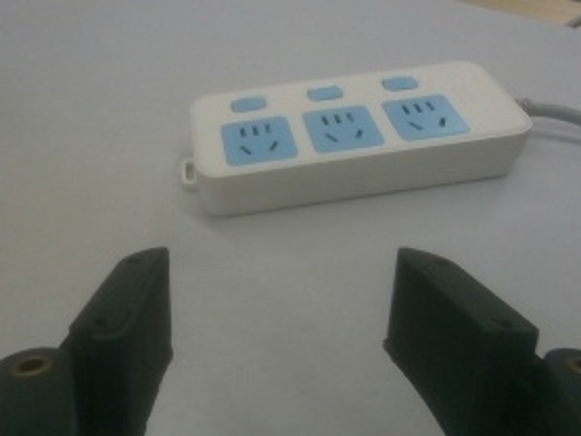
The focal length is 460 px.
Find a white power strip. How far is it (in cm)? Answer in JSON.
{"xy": [327, 140], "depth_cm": 21.9}
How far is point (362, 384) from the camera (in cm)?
17.3
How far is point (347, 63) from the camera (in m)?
0.319
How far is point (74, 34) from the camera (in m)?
0.379
